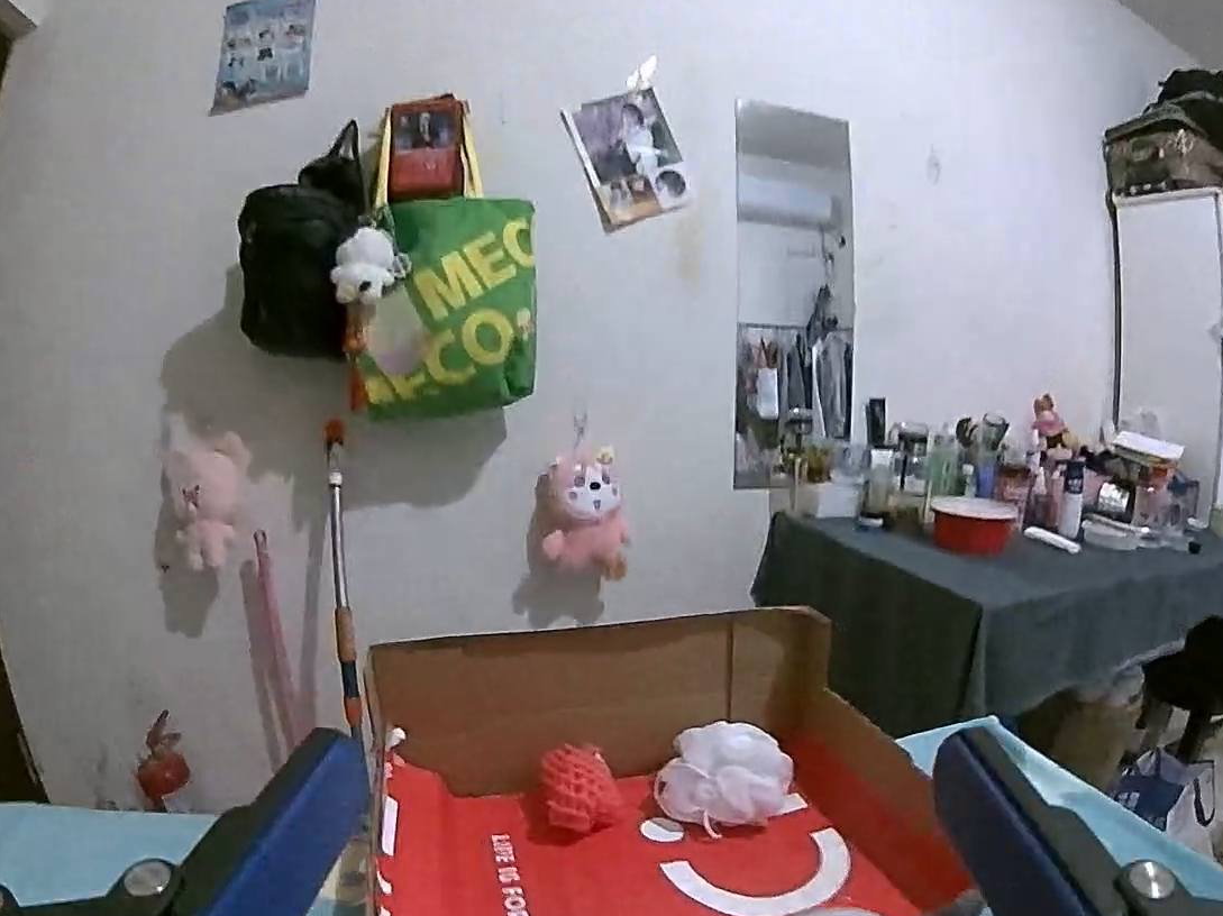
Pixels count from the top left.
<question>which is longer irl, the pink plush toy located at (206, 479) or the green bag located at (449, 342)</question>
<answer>The green bag</answer>
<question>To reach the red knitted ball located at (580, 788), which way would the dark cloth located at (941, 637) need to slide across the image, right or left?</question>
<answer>Left</answer>
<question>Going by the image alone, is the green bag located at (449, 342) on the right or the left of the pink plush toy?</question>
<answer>Right</answer>
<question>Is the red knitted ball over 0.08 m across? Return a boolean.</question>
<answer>False</answer>
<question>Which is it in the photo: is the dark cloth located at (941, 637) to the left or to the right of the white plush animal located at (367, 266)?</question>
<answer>Right</answer>
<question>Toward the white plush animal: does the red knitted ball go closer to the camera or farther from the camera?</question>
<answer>Farther</answer>
